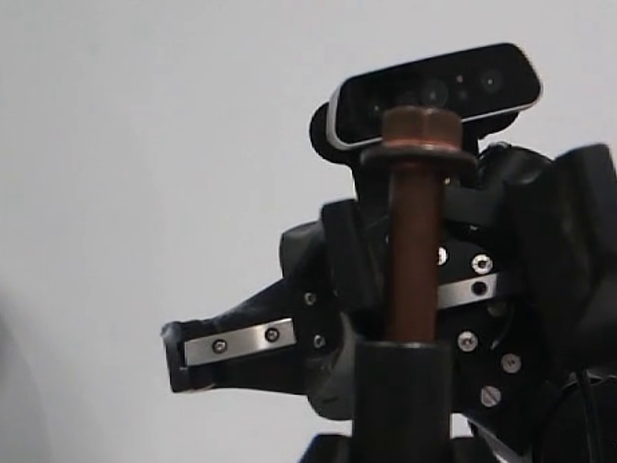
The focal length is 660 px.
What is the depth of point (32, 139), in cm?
81.4
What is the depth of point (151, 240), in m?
0.790
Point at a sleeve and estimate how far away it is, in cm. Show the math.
Position in the image: (398, 443)
Opposite edges: (352, 443), (449, 445)
Apparent size = sqrt((449 - 352)^2 + (445 - 443)^2) = 97 px
Actual size ≈ 1.6 cm
Depth = focal length * actual size / apparent size = 660 * 1.6 / 97 = 10.9 cm
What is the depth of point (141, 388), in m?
0.812
